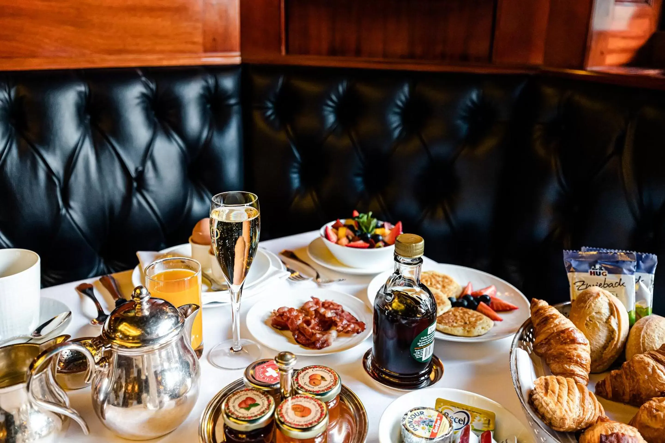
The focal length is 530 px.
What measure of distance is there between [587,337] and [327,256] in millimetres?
530

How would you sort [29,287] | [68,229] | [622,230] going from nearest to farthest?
1. [29,287]
2. [622,230]
3. [68,229]

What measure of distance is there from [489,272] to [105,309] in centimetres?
107

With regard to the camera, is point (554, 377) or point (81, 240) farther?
point (81, 240)

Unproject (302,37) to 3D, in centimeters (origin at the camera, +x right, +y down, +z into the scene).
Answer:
(-9, -57, 163)

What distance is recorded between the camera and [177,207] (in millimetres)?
1581

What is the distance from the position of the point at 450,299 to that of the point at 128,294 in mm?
561

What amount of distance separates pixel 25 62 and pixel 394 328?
120 cm

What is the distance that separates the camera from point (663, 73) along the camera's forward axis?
118 cm

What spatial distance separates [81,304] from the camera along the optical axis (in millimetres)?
870

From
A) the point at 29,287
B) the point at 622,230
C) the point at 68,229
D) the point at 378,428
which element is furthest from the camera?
the point at 68,229

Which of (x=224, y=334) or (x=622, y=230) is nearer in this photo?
(x=224, y=334)

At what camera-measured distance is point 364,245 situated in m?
1.06

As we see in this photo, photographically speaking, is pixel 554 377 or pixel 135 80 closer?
pixel 554 377

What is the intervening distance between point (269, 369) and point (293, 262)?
0.47m

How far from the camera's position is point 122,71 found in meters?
1.42

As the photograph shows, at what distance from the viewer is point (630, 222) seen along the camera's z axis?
1.19 m

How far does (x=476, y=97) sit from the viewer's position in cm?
141

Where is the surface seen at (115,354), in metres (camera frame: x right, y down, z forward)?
(-0.24, 0.15, 0.58)

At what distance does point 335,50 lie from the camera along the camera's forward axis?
1615 millimetres

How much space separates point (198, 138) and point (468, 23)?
33.1 inches

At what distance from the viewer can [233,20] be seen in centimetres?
164

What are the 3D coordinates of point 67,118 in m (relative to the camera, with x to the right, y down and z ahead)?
(-0.68, -0.26, 1.35)
